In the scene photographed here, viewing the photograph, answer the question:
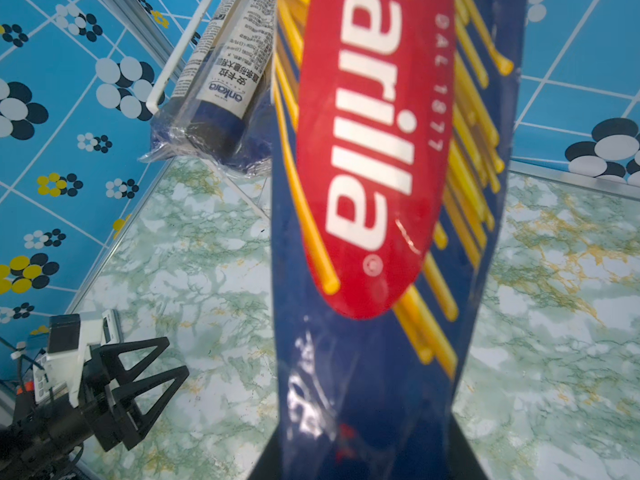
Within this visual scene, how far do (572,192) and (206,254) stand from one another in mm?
697

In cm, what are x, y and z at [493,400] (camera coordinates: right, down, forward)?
(24.8, 21.4, 41.7)

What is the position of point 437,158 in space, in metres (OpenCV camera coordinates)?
(0.022, -0.014, 0.053)

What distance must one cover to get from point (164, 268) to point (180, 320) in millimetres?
118

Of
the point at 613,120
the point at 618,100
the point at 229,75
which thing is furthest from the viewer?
the point at 613,120

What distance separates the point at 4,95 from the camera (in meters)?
0.585

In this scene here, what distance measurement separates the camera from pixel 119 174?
781mm

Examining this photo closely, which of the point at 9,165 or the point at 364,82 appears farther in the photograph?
the point at 9,165

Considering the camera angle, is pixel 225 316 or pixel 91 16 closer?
pixel 225 316

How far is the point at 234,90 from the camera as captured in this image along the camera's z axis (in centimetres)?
25.7

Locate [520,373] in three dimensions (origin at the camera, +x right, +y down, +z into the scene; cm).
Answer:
(29.0, 18.0, 41.5)

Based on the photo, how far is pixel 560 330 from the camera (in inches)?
16.29

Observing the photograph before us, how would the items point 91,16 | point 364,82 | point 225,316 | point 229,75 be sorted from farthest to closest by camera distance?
point 91,16
point 225,316
point 229,75
point 364,82

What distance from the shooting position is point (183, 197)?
740mm

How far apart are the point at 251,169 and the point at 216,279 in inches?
17.73

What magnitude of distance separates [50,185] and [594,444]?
1.001 meters

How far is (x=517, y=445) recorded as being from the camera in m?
0.391

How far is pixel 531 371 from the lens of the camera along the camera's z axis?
1.348ft

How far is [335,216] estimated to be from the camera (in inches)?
2.17

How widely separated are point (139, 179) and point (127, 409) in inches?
23.24

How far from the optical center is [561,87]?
385 millimetres

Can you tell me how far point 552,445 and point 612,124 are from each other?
437mm

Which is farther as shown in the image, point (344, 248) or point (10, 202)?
point (10, 202)
